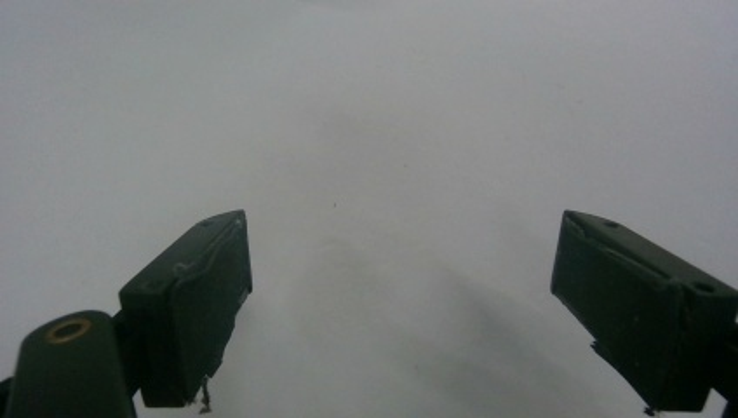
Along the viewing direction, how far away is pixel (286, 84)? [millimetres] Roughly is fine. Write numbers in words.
one hundred sixty-eight millimetres

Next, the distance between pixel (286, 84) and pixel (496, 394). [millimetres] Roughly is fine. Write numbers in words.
one hundred forty-five millimetres

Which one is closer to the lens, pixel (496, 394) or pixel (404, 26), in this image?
pixel (496, 394)

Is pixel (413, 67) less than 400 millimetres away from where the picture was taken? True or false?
true

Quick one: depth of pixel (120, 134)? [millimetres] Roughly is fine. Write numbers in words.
one hundred forty-nine millimetres

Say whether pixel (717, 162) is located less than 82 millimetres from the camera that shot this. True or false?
false

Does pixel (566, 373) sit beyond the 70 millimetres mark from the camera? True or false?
true

